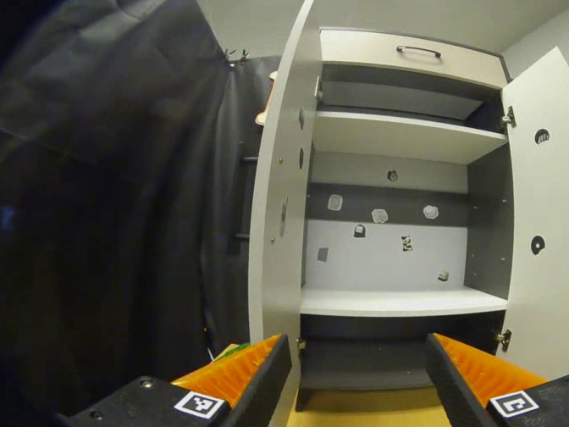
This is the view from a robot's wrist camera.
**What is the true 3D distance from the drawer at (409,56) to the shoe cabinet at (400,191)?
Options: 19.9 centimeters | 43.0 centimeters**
43.0 centimeters

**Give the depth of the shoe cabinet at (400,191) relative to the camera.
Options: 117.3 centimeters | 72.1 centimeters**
72.1 centimeters

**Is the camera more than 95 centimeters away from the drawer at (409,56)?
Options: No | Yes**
No

